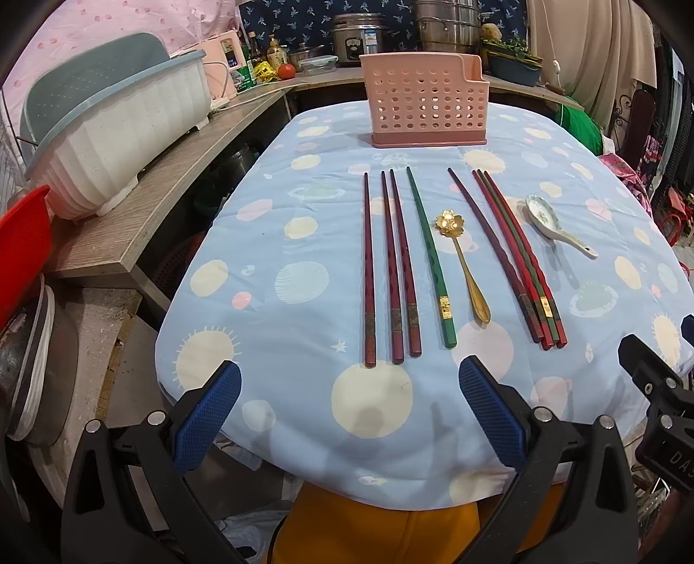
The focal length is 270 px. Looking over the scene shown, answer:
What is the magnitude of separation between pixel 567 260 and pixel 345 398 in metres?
0.235

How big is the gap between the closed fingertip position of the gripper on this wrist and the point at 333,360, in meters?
0.052

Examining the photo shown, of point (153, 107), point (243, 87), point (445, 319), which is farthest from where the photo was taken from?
point (243, 87)

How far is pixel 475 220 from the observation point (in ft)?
0.792

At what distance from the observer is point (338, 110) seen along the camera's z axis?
527 millimetres

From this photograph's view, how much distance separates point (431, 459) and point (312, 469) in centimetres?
7.5

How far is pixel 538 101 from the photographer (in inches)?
25.72

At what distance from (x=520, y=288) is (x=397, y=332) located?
107mm

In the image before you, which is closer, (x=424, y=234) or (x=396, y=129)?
(x=424, y=234)

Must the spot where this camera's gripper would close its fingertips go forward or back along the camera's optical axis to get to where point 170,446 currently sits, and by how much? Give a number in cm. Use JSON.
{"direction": "back", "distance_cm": 7.5}

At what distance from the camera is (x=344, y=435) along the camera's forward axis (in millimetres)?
145

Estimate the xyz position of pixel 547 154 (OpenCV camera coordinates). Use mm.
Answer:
(329, -208, 311)

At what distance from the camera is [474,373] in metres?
0.097

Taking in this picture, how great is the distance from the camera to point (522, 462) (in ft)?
0.169

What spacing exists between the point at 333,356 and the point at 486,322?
111mm

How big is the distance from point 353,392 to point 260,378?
0.222ft

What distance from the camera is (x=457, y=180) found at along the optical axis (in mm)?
284

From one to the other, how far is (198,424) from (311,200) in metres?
0.267

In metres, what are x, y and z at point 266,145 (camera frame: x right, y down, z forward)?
(-0.265, -0.442, 0.763)

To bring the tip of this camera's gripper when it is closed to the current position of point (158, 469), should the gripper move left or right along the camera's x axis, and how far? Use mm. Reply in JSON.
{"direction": "left", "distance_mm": 48}

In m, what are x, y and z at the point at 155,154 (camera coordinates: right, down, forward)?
(-0.335, -0.220, 0.337)

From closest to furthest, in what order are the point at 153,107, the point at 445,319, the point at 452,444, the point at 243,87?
the point at 452,444, the point at 445,319, the point at 153,107, the point at 243,87

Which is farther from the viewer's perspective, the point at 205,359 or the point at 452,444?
the point at 205,359

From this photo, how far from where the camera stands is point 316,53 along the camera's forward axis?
0.888 metres

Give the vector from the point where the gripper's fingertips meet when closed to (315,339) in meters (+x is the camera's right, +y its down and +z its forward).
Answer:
(-0.023, 0.008, 0.059)

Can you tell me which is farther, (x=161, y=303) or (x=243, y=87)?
(x=243, y=87)

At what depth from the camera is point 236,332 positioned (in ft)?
0.664
